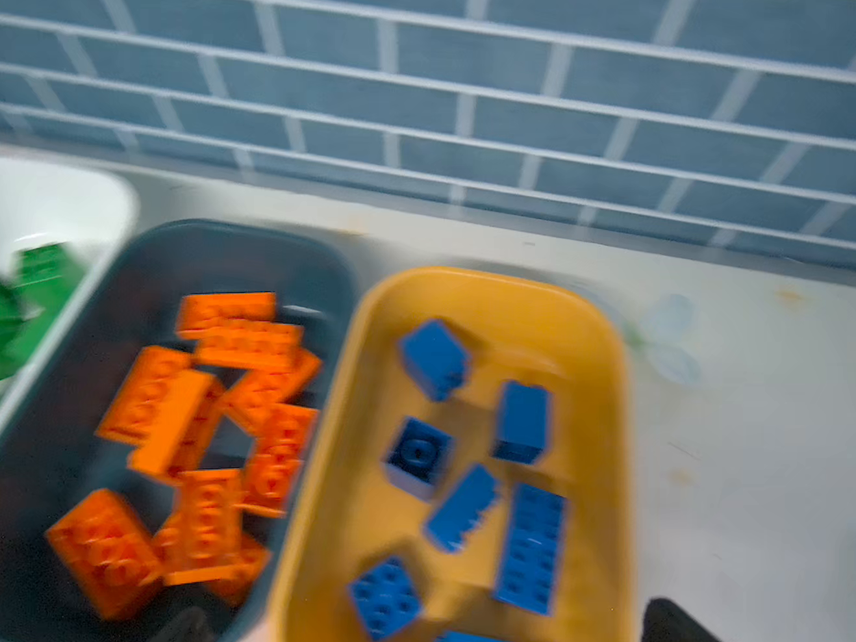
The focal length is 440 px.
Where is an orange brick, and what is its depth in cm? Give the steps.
Position in the image: (100, 540)
Opposite edges: (76, 506), (145, 604)
Apparent size = √((145 - 76)² + (604 - 506)²) = 120 px
Real size ≈ 7.0 cm
Depth = focal length · real size / apparent size = 440 · 7.0 / 120 = 25.7 cm
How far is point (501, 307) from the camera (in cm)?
30.6
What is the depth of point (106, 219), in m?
0.354
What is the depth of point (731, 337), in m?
0.355
